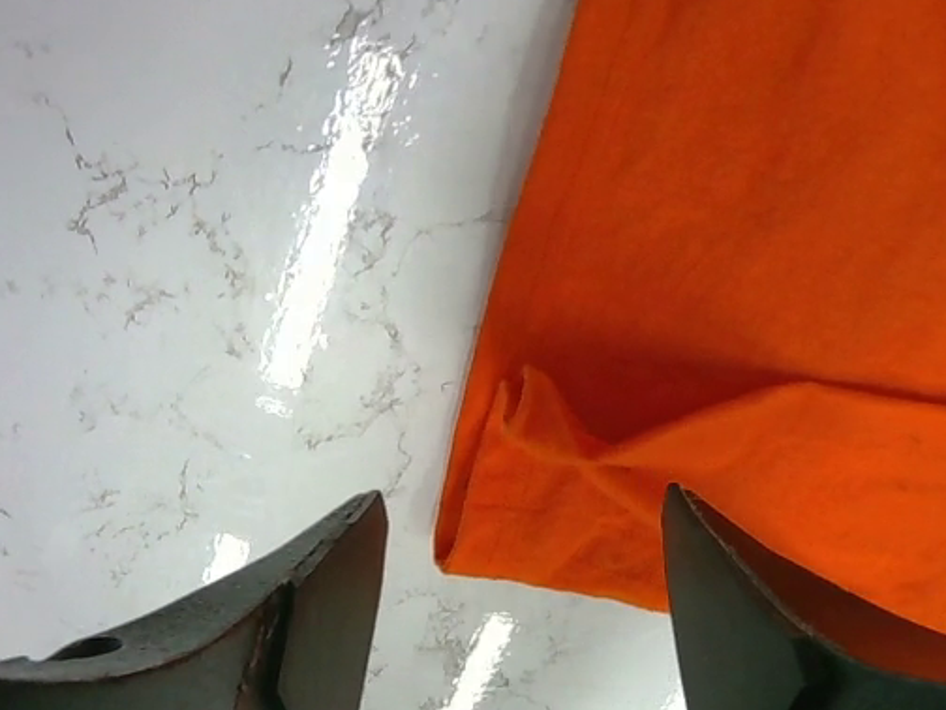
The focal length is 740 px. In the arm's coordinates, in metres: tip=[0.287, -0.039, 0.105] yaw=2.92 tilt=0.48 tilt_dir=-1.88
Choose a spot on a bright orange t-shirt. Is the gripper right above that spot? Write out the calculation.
Bright orange t-shirt: at (808, 282)
Spot straight below the gripper: (509, 362)
Offset right in the picture ~ 0.095 m
Offset up in the picture ~ 0.024 m
Picture right, in the arm's axes = (cos(yaw), sin(yaw)) = (cos(2.92), sin(2.92)) = (-0.976, 0.220)
Picture up, in the arm's axes = (-sin(yaw), cos(yaw)) = (-0.220, -0.976)
Move = offset right * picture right + offset up * picture up = 0.095 * (-0.976, 0.220) + 0.024 * (-0.220, -0.976) = (-0.098, -0.003) m
Goal = tip + move = (0.287, -0.039) + (-0.098, -0.003) = (0.189, -0.042) m
Distance to move = sqrt((-0.098)**2 + (-0.003)**2) = 0.098 m
Lined up (within 0.02 m)? 0.098 >= 0.02, so no
